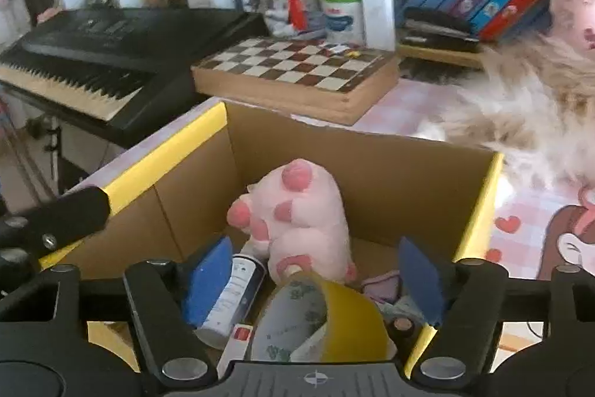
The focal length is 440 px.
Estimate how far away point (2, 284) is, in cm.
9.2
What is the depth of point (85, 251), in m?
0.265
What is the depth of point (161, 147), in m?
0.318
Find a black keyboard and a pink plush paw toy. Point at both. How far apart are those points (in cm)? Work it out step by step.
Black keyboard: at (112, 73), depth ≈ 74.2 cm
Pink plush paw toy: at (291, 214), depth ≈ 29.7 cm
Gap in the image plane ≈ 39.2 cm
Depth gap = 74.2 - 29.7 = 44.5 cm
Distance = √(gap in the image plane² + depth gap²) = √(39.2² + 44.5²) = 59.3 cm
